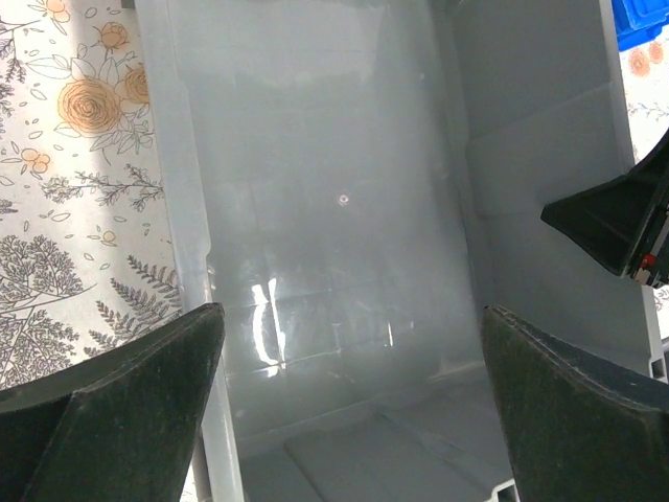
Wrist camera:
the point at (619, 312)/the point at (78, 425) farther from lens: the point at (619, 312)
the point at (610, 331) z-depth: 0.308 meters
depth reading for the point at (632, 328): 0.293 meters
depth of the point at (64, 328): 0.314 meters
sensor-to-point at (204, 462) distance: 0.187 meters
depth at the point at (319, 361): 0.376 meters
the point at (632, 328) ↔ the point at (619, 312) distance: 0.014 meters
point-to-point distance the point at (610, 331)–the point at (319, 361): 0.224 meters
